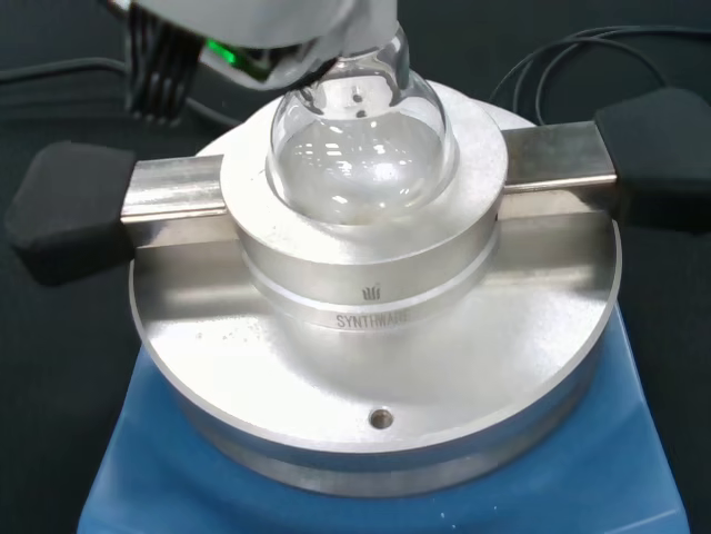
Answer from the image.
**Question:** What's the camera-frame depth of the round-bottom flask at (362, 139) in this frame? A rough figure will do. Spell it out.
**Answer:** sixteen centimetres

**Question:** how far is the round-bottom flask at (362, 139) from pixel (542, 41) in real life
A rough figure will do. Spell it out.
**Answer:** thirty-one centimetres

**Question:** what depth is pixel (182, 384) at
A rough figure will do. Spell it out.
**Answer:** seventeen centimetres

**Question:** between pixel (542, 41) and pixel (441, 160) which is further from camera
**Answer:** pixel (542, 41)

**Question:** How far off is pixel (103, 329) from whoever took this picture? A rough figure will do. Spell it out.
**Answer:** thirty centimetres

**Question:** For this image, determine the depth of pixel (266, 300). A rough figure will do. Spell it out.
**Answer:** nineteen centimetres

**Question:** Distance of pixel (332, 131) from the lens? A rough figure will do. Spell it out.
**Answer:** sixteen centimetres

